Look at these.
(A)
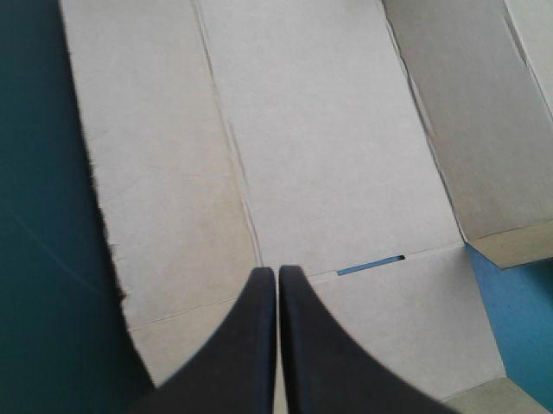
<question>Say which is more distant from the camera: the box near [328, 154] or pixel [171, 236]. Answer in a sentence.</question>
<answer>That's the box near [328, 154].</answer>
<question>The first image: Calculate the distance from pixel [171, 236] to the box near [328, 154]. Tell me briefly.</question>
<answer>Around 13.5 cm, point to point.</answer>
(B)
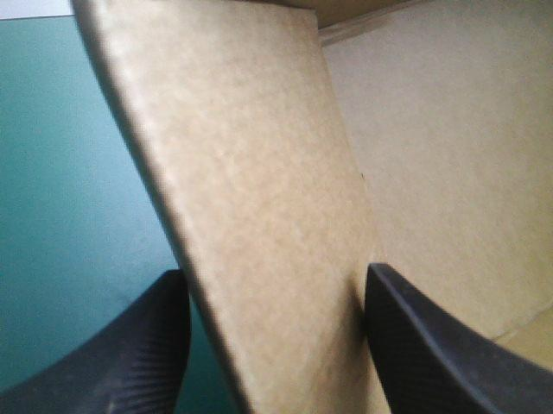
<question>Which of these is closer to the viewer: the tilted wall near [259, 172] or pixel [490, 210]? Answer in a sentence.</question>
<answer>The tilted wall near [259, 172] is nearer the lens.</answer>
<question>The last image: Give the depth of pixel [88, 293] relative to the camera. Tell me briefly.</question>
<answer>24.9 cm, roughly.</answer>
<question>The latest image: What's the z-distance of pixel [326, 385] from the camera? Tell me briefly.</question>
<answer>Close to 9.7 cm.</answer>
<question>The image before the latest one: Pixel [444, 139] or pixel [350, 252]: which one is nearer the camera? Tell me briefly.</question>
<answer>pixel [350, 252]</answer>
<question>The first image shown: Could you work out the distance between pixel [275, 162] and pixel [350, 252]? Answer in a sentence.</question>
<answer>My estimate is 8.7 cm.</answer>
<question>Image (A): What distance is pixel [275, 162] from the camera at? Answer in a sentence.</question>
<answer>Its depth is about 31.3 cm.</answer>
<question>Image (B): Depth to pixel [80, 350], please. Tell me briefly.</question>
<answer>About 7.8 cm from the camera.</answer>
